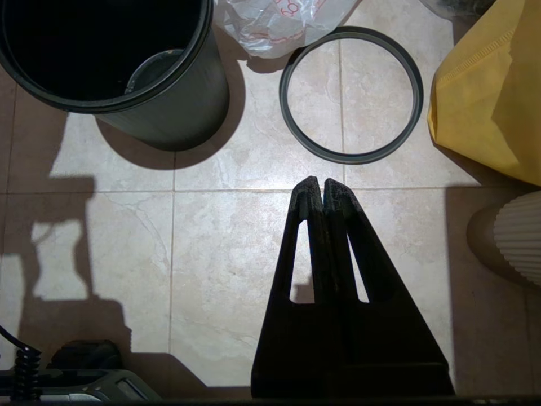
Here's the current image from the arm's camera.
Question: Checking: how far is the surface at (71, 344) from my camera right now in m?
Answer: 0.57

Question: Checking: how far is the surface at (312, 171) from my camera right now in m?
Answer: 0.64

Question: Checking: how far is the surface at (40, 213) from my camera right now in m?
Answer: 0.68

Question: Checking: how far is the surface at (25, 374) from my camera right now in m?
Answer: 0.37

